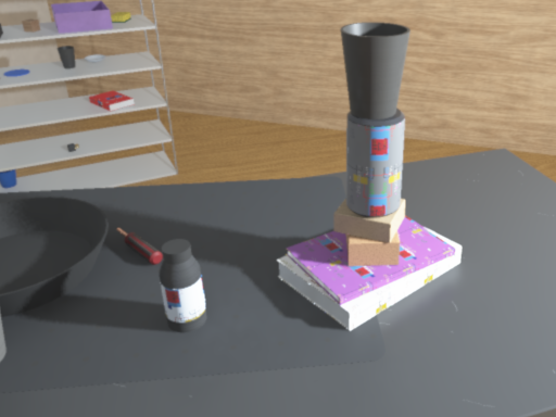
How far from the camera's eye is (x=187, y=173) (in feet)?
9.374

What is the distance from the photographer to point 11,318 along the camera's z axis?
713mm

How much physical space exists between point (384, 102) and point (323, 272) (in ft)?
0.708

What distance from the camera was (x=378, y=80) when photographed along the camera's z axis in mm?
593

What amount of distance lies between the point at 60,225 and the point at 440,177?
1.985ft

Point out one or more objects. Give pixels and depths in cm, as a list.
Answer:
- can (374, 164): 63.7 cm
- pan (11, 249): 83.8 cm

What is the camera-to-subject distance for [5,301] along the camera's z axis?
689 millimetres

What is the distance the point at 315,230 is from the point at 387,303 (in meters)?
0.197

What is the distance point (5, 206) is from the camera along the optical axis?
2.858ft

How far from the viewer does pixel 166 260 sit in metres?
0.633

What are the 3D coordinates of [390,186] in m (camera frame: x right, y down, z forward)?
(0.130, -0.026, 0.654)

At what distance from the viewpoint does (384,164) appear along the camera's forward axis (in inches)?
25.09

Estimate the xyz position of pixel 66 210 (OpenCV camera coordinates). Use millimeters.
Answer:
(-301, 2, 871)

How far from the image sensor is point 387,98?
1.993 feet

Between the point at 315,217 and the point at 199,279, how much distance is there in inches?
10.71
